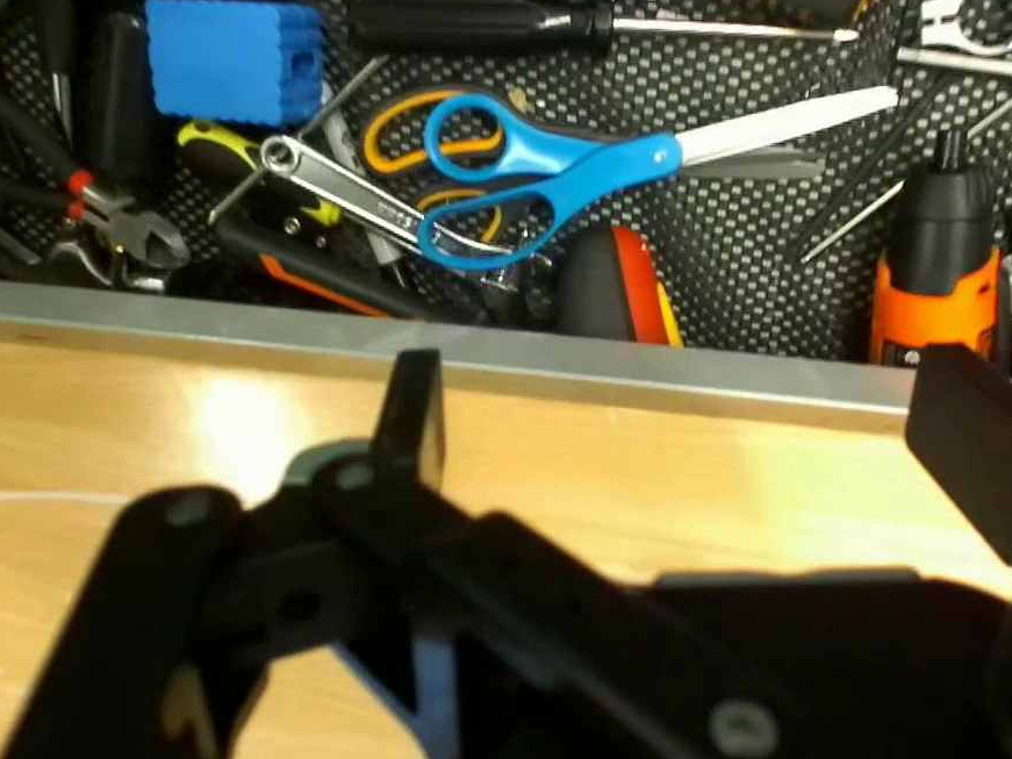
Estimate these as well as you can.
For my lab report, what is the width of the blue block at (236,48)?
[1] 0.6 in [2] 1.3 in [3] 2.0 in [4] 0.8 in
3
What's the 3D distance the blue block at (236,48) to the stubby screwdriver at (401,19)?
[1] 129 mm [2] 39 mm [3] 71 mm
3
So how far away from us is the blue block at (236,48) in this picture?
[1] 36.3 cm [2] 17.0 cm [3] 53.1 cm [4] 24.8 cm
1
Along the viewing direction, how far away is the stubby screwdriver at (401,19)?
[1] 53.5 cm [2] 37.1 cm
2
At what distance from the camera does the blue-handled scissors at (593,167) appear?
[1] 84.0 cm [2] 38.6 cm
2
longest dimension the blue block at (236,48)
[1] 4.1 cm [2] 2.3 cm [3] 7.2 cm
3
